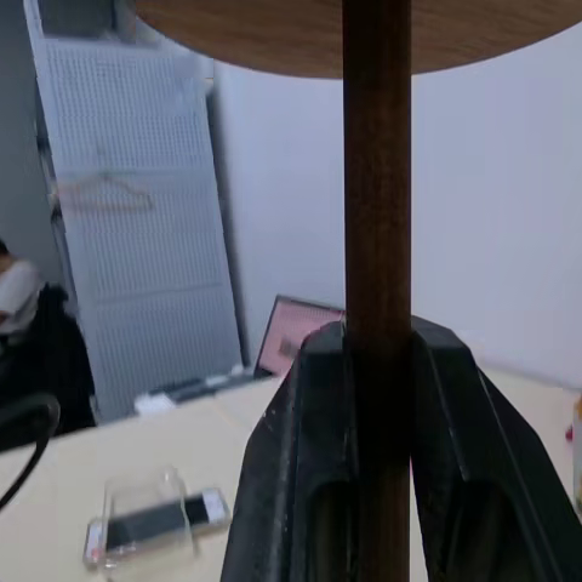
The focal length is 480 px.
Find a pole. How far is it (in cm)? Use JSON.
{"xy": [376, 24], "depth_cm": 7.9}
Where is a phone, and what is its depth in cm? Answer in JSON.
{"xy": [206, 509], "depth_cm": 43.2}
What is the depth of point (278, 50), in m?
0.113
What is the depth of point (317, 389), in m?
0.070
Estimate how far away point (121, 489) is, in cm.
47.4
